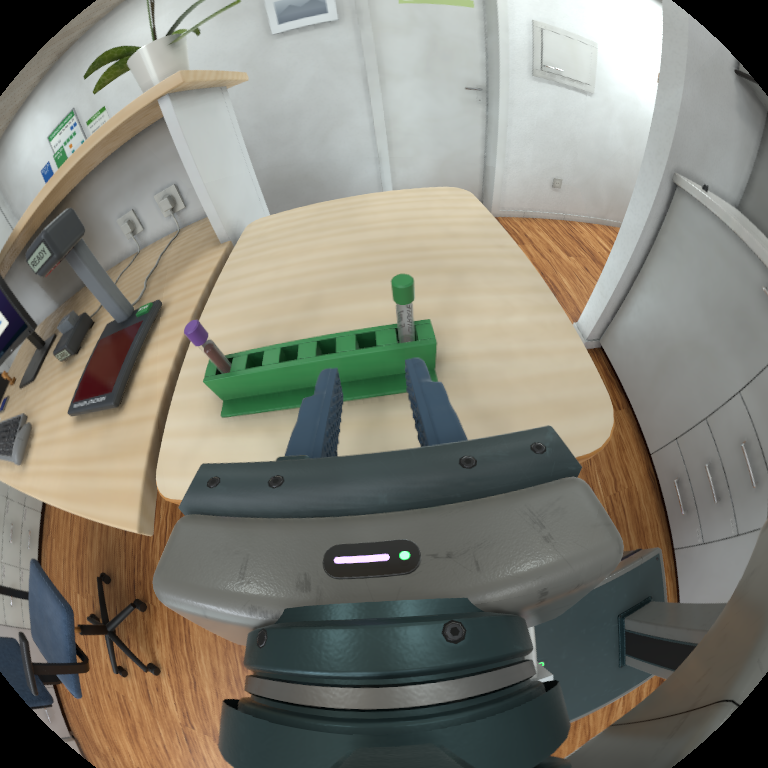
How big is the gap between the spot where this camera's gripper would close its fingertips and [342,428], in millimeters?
93

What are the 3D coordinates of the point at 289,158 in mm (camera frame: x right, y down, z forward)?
(-589, -1405, 1351)

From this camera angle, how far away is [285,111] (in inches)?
42.33

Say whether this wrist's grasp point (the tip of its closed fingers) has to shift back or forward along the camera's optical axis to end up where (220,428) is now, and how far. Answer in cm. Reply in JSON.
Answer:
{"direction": "forward", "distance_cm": 9.0}

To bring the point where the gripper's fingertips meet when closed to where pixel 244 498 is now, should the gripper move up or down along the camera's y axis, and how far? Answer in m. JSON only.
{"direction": "down", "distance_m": 0.033}

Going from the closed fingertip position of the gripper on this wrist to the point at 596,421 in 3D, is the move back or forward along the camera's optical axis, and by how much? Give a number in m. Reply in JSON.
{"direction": "forward", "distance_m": 0.051}

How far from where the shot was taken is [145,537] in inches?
33.70

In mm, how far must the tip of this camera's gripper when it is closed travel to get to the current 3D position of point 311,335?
165

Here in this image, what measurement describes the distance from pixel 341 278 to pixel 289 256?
0.398 feet

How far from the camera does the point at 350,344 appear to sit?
23.6cm

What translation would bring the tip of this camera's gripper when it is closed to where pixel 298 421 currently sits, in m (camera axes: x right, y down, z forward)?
(-0.030, 0.019, -0.047)

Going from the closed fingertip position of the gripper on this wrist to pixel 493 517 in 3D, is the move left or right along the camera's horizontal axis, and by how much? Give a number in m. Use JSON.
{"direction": "right", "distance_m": 0.029}

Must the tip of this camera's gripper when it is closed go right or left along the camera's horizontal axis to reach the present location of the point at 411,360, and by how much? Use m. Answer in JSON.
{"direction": "right", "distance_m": 0.021}

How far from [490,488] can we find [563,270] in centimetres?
188.6

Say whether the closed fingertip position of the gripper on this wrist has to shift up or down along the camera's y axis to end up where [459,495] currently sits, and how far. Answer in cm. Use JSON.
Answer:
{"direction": "down", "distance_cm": 2.8}

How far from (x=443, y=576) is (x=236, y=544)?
0.146 ft

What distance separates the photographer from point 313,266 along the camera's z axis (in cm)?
37.6

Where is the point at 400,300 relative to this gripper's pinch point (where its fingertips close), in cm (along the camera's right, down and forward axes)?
(1.8, -5.5, 3.1)

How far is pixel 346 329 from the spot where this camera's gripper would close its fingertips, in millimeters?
152

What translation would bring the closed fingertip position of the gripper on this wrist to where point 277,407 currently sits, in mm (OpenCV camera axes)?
(-93, 25, 92)
